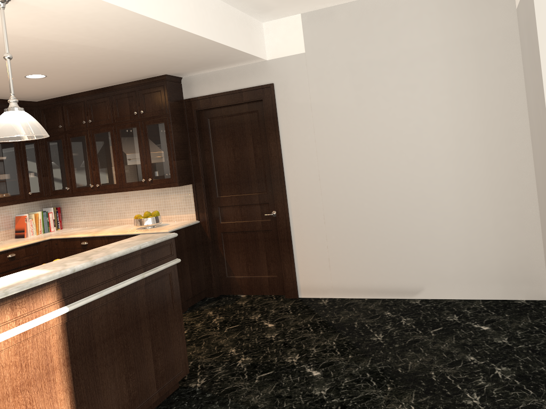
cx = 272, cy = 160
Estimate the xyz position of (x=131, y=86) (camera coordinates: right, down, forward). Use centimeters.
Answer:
(-163, -85, 542)

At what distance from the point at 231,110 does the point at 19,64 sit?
85.4 inches

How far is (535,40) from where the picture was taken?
3312 mm

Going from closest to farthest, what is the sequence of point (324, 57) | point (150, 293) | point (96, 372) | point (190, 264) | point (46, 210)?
point (96, 372) → point (150, 293) → point (324, 57) → point (190, 264) → point (46, 210)

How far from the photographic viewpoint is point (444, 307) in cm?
429

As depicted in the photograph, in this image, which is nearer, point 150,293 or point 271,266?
point 150,293

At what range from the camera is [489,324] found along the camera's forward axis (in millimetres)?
3794

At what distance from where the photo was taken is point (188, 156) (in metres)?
5.48

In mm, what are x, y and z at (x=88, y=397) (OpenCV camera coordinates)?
(-982, 1261, 2502)

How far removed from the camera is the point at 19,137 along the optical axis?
272cm

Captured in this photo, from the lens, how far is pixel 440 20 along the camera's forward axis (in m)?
4.39

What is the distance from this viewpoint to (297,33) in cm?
494

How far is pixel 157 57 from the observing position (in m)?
4.39

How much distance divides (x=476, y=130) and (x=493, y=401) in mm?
2399

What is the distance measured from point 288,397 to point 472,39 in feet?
11.1

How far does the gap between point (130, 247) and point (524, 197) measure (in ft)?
11.1

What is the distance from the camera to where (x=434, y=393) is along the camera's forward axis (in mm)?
2864

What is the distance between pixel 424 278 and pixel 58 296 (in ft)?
11.1

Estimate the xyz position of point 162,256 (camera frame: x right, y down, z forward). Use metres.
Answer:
(-0.75, 0.66, 3.21)

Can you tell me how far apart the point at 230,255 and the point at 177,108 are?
5.91 ft

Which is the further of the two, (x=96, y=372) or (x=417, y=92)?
(x=417, y=92)

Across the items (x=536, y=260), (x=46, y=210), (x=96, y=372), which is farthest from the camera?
(x=46, y=210)

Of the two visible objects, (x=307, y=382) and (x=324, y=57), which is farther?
(x=324, y=57)
